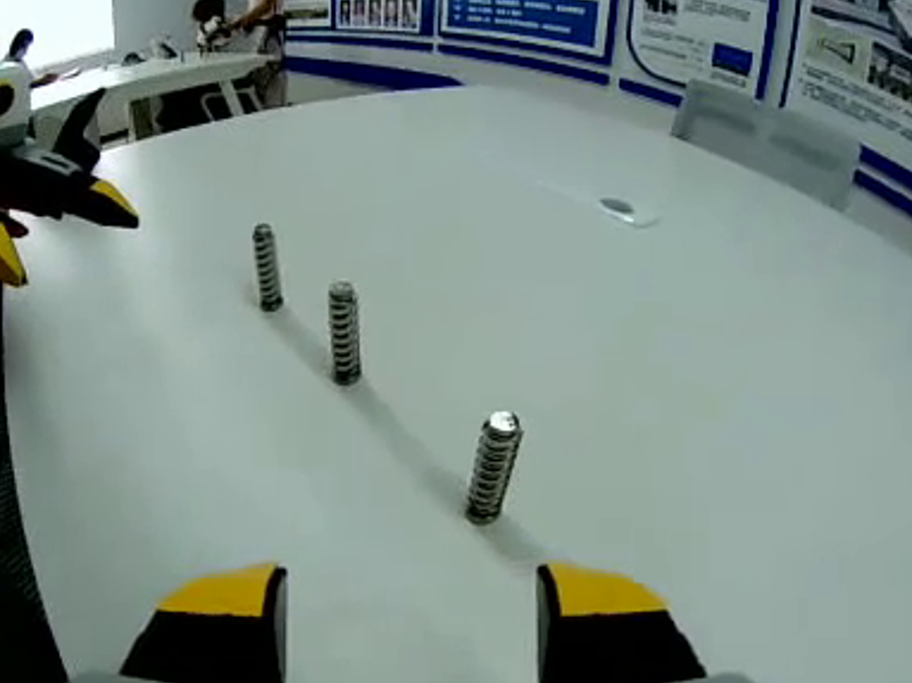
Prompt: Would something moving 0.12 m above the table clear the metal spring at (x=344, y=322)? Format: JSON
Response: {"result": true}

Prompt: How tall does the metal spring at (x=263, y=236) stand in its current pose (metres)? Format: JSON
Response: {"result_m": 0.055}

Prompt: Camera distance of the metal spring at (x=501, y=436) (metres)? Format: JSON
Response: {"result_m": 0.176}

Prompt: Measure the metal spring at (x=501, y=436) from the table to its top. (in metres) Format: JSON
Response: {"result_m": 0.059}

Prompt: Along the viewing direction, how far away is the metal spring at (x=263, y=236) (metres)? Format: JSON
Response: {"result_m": 0.301}

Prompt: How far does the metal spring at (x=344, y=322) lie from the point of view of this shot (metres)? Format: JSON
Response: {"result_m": 0.254}

